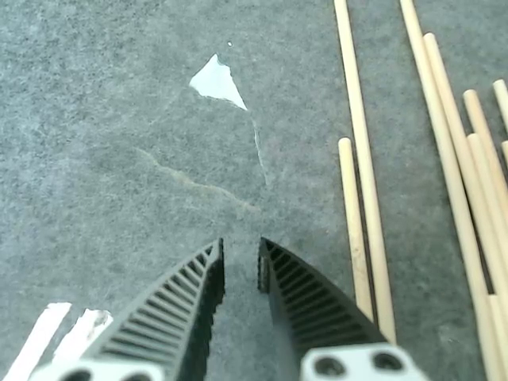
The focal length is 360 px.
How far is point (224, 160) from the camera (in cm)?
16.8
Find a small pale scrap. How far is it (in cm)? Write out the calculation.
Position in the image: (216, 82)
Endpoints: (201, 68), (244, 110)
Size in the image = √((244 - 201)² + (110 - 68)²) = 60 px
Actual size ≈ 3.2 cm
Distance from the camera = focal length · actual size / size in the image = 360 · 3.2 / 60 = 19.2 cm
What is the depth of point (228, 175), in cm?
16.5
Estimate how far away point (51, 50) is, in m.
0.19
